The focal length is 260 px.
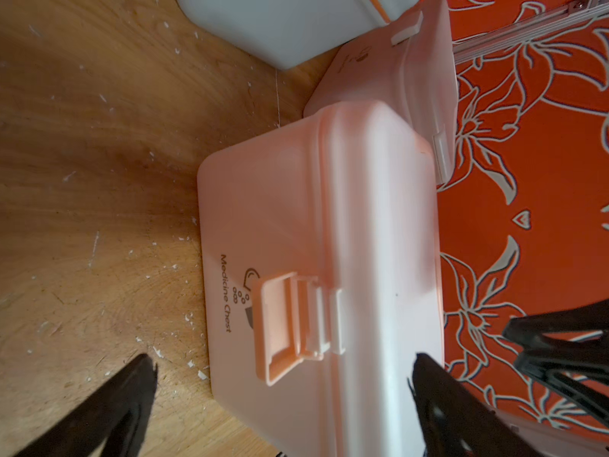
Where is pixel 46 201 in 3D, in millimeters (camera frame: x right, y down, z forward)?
(-145, -14, 132)

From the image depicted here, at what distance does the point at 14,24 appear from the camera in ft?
0.398

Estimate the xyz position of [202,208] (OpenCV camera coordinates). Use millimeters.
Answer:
(-84, -16, 203)

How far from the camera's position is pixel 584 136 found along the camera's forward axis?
60.9cm

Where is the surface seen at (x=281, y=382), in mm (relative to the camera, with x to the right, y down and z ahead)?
(-15, 90, 161)

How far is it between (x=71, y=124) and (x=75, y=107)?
1.0 centimetres

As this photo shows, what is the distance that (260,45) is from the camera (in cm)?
24.4

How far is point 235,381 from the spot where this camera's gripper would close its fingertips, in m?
0.121

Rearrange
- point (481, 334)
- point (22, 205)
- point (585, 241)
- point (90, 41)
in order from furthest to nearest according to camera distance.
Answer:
point (481, 334) > point (585, 241) > point (90, 41) > point (22, 205)

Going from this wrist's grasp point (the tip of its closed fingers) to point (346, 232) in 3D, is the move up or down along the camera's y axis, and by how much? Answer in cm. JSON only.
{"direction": "up", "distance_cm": 4.6}

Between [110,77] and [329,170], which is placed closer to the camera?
[329,170]

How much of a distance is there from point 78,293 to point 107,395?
11.0cm

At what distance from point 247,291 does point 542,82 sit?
857 mm

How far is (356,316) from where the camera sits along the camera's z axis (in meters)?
0.129

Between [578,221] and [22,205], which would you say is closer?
[22,205]

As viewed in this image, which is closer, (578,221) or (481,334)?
(578,221)

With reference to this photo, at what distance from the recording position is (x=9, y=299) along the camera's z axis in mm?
121

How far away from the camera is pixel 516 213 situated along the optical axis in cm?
67.1

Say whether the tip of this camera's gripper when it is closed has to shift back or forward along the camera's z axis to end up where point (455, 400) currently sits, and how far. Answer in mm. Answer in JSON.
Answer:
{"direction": "back", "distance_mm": 20}

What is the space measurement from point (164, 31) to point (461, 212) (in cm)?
77.5

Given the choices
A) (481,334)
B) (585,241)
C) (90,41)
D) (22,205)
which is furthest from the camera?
(481,334)

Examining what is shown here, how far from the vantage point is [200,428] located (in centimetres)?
21.1

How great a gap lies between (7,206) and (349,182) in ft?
0.576

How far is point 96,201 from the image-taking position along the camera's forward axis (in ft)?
0.498

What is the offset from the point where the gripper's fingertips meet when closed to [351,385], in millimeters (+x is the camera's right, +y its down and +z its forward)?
(31, 26, 37)

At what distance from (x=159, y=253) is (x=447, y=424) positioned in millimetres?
187

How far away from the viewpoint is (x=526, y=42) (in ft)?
2.198
